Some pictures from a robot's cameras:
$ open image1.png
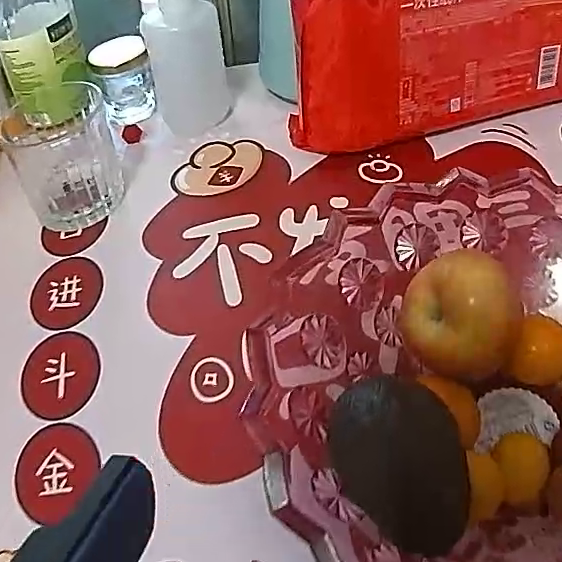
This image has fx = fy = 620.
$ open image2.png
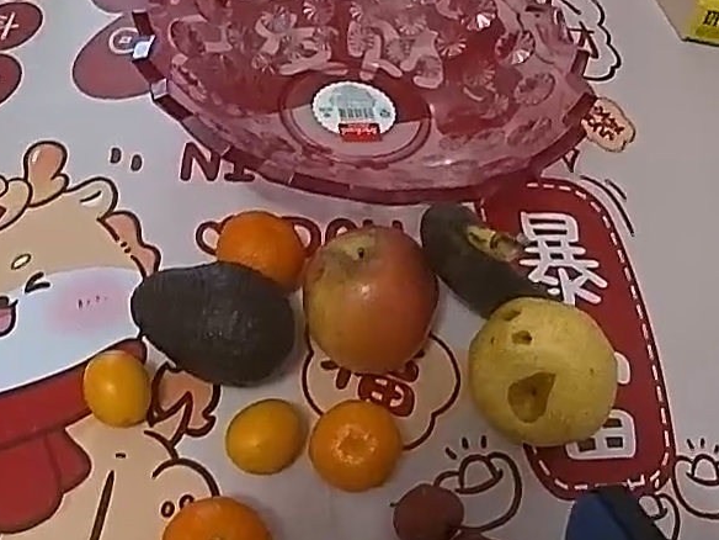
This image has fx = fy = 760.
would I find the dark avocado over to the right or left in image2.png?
Left
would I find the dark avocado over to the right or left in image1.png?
Right
